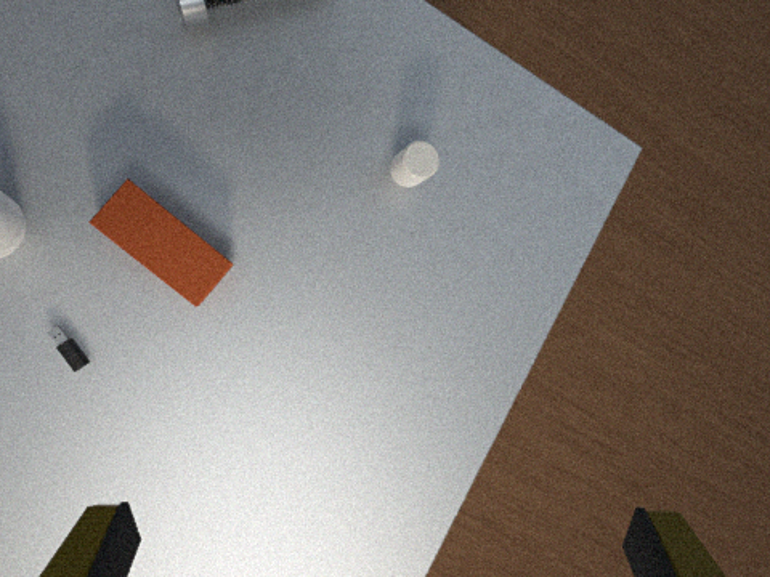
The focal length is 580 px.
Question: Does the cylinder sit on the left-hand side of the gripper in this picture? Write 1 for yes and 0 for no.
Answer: 0

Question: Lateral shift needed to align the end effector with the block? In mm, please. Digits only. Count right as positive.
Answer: -142

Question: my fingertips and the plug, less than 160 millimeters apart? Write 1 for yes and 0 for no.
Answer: 0

